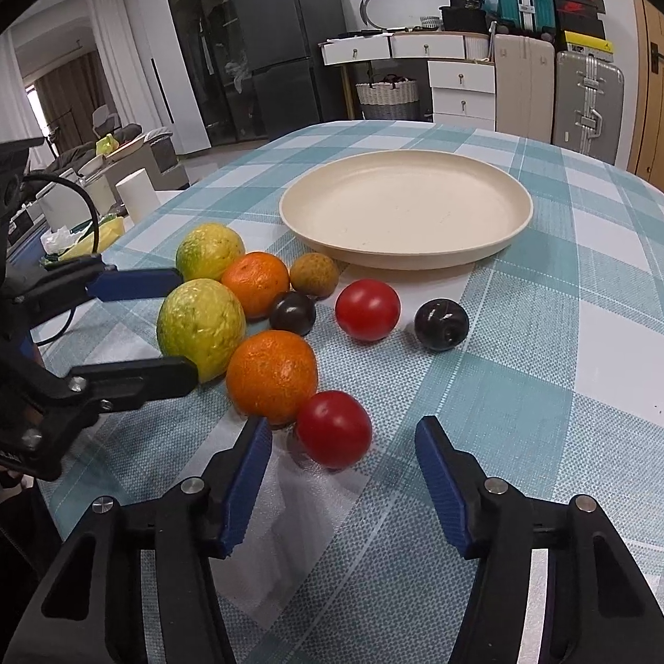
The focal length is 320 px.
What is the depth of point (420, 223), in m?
0.238
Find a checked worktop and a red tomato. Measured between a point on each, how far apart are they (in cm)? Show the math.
Checked worktop: at (589, 350), depth ~ 14.4 cm
Red tomato: at (333, 429), depth ~ 11.4 cm
Gap across the image ~ 14.7 cm
Depth gap = 14.4 - 11.4 = 3.0 cm
Total distance = sqrt(gap across the image**2 + depth gap**2) = sqrt(14.7**2 + 3.0**2) = 15.0 cm
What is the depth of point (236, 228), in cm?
28.6
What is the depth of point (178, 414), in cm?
15.9
